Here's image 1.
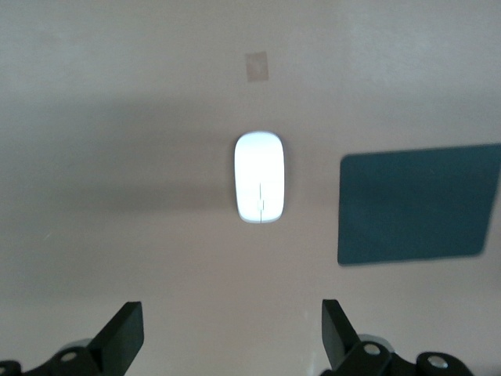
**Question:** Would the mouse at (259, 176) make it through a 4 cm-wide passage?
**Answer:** no

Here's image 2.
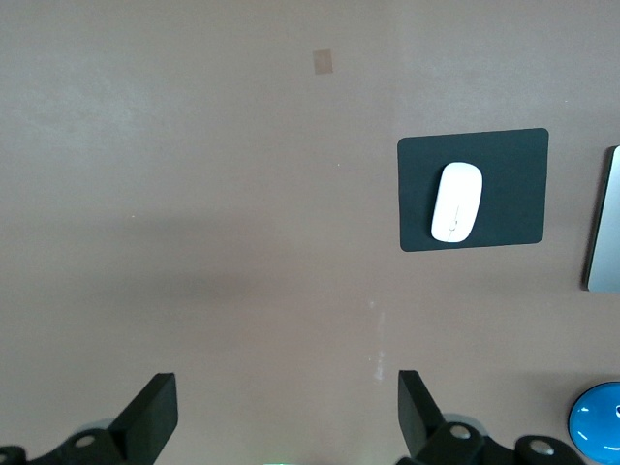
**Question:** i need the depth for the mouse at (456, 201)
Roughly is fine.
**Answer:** 51 cm

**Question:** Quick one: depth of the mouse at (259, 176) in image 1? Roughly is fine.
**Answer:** 37 cm

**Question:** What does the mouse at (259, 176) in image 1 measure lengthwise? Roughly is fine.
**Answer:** 12 cm

